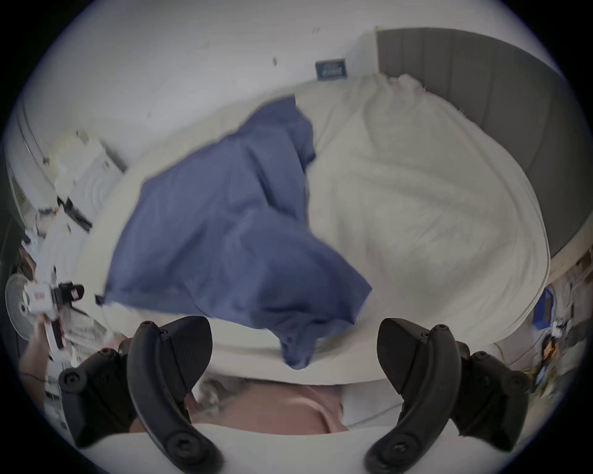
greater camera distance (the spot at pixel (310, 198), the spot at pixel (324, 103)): spot at pixel (324, 103)
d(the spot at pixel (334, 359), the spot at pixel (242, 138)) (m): 0.46
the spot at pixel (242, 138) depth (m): 0.37
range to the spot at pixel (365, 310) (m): 0.16
